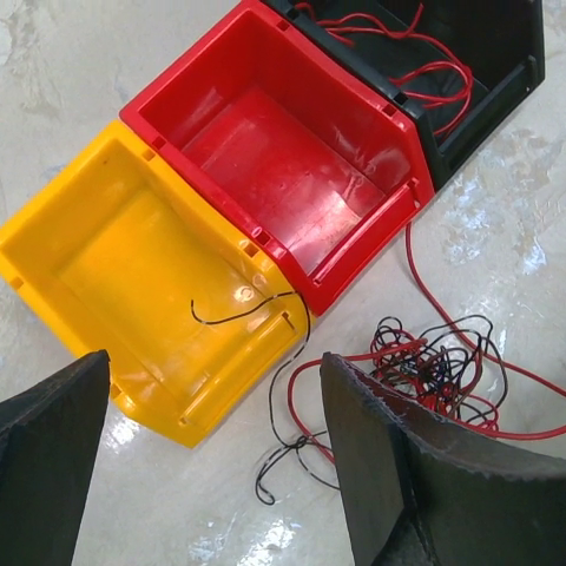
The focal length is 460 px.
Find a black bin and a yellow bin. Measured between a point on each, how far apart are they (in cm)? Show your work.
Black bin: at (494, 35), depth: about 31.9 cm
Yellow bin: at (109, 254), depth: about 35.2 cm
Difference across the image: about 31.8 cm
Depth difference = 35.2 - 31.9 = 3.3 cm
Total distance = sqrt(difference across the image^2 + depth difference^2) = sqrt(31.8^2 + 3.3^2) = 32.0 cm
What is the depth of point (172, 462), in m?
0.326
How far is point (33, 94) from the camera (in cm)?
38.2
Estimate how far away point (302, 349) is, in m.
0.334
